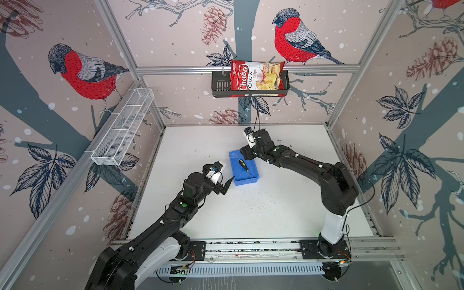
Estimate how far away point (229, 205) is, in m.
0.877
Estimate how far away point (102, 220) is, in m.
0.731
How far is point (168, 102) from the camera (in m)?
1.130
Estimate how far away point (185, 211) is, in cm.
58.2
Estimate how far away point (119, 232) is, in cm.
83.1
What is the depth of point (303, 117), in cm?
123.3
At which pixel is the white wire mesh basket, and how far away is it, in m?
(113, 147), 0.717 m
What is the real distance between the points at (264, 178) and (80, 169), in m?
0.791
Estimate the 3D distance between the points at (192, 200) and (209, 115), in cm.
72.0
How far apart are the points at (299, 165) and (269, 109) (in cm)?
68.9
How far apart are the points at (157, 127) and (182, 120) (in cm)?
18.1
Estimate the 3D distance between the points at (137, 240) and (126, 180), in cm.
52.3
